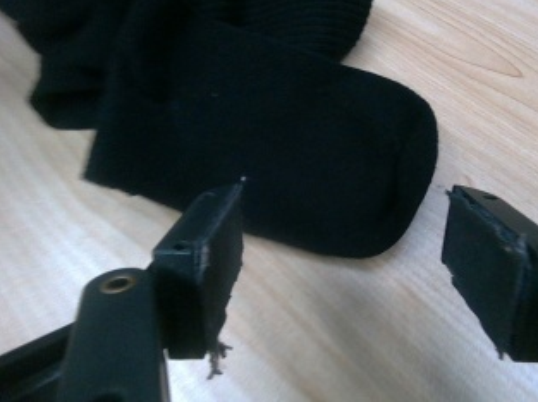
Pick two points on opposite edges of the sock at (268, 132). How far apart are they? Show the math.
Actual span ≈ 12.7 cm
Edges: (108, 79), (426, 185)
Span in pixels = √((426 − 108)² + (185 − 79)²) = 335 px
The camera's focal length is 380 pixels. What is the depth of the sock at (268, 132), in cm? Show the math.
Distance = focal length × actual span ÷ span in pixels = 380 × 12.7 ÷ 335 = 14.4 cm
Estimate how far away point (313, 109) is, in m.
0.15
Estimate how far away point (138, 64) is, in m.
0.15
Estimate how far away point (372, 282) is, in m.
0.14
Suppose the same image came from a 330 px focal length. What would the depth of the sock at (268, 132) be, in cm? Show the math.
Distance = focal length × actual span ÷ span in pixels = 330 × 12.7 ÷ 335 = 12.5 cm
